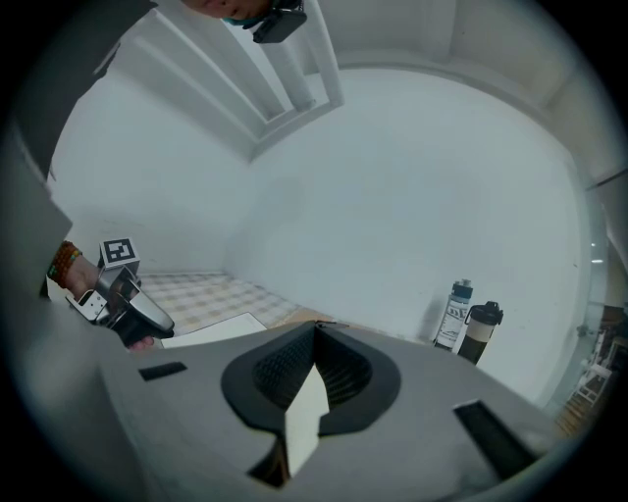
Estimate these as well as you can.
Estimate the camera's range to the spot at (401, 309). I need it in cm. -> about 49.5 cm
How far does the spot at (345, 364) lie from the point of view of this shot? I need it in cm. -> about 6.4 cm
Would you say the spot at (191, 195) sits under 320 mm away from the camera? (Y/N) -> N
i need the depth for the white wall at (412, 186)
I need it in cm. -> about 51.8 cm
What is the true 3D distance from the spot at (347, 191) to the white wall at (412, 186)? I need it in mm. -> about 274 mm
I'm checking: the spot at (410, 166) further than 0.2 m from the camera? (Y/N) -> Y
